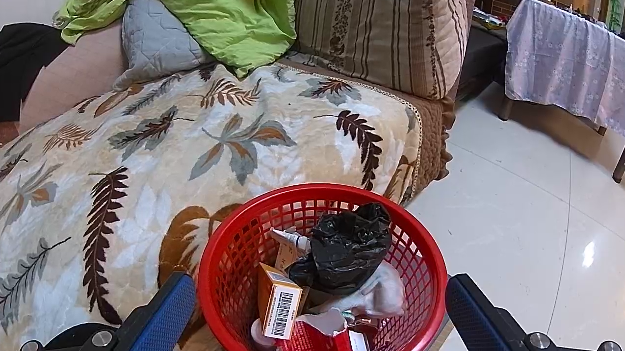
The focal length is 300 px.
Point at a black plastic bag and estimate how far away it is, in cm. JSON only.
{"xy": [351, 243], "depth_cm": 26.4}
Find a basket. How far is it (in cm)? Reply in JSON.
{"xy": [242, 243], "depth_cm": 28.6}
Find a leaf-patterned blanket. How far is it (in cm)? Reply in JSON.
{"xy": [109, 197], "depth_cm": 30.0}
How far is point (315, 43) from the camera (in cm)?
71.8
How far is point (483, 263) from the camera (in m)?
0.758
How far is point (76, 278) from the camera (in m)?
0.212
